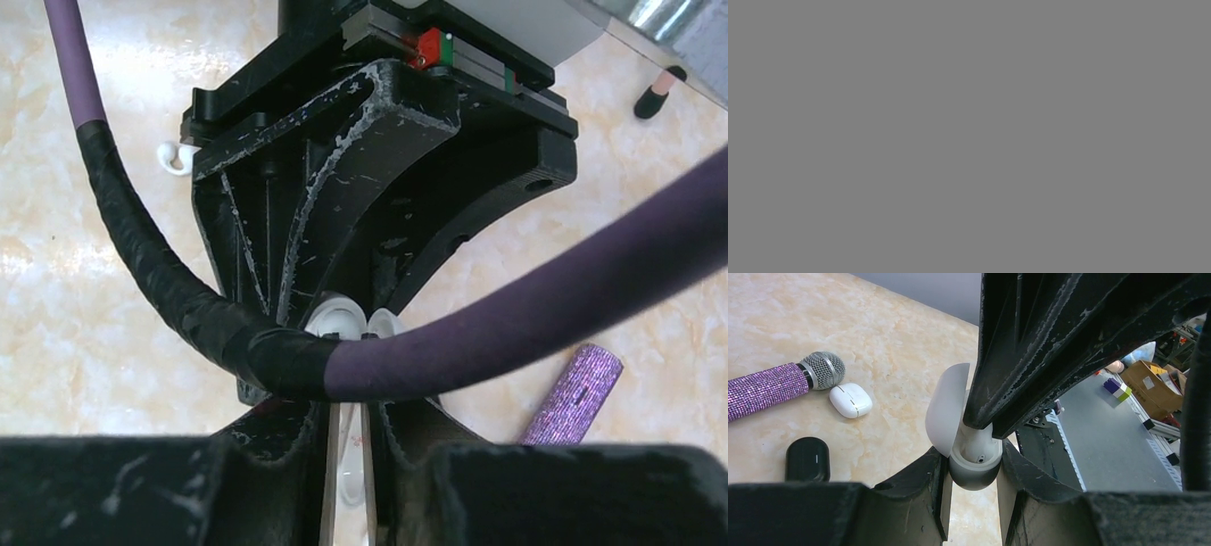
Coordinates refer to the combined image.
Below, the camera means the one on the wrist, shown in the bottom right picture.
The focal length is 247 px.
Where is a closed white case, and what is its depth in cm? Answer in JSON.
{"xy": [851, 400], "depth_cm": 32.5}
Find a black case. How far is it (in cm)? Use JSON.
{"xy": [808, 459], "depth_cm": 25.6}
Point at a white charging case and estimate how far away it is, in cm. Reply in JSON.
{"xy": [976, 473], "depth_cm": 10.2}
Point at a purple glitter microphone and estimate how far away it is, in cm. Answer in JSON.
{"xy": [768, 390], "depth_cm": 27.2}
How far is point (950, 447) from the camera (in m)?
0.104
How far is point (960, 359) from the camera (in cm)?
55.3
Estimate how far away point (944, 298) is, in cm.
69.3
